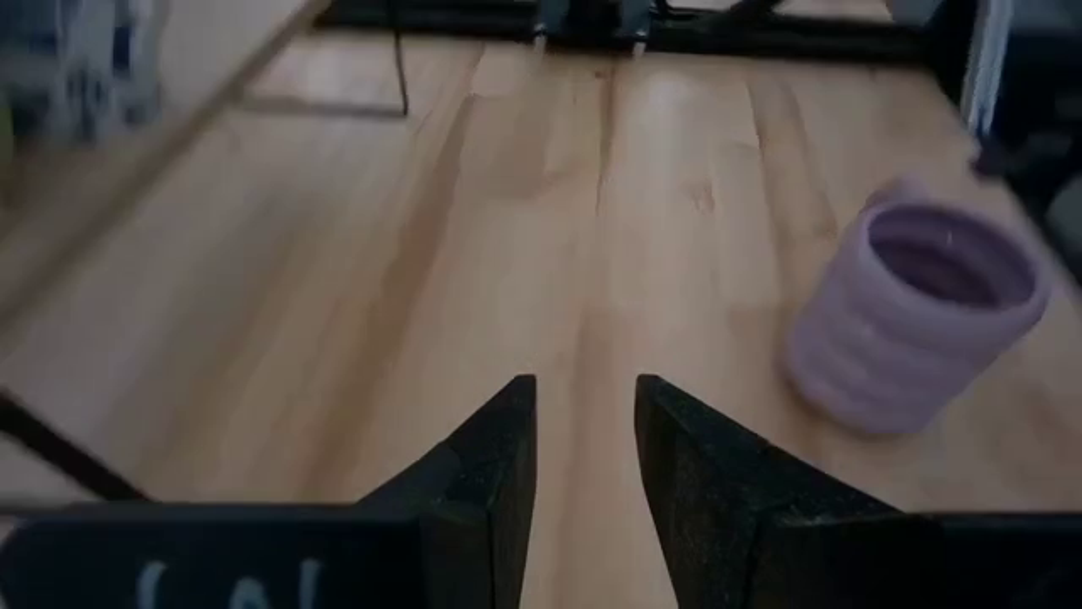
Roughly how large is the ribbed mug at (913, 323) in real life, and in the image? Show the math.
Physical size ~ 12.8 cm
Endpoints: (850, 429), (982, 209)
Size in the image = sqrt((982 - 850)**2 + (429 - 209)**2) = 257 px
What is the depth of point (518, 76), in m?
0.557
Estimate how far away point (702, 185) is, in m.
0.448
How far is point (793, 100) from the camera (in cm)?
53.4
